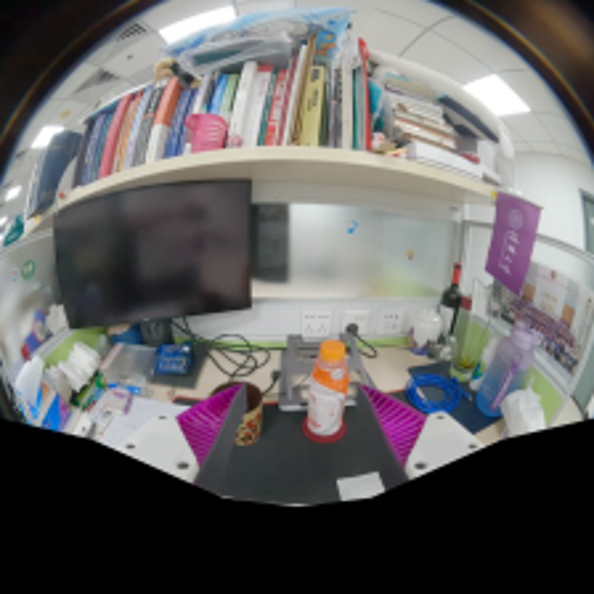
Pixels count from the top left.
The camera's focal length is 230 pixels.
1. What's the distance from my viewpoint to the blue box located at (173, 359)? Reply in plain English.
The camera is 0.522 m from the blue box located at (173, 359).
2. Tell me how far into the scene the dark monitor located at (155, 253) sits, measured from the camera. Reply in plain English.
Its depth is about 0.444 m.
3. How far back is the dark bottle located at (452, 314) relative to the dark mat located at (279, 468), as seen by the camera? Reply in plain English.
About 0.283 m.
4. Camera distance of the spot at (171, 218)? Reply in plain English.
About 0.434 m from the camera.
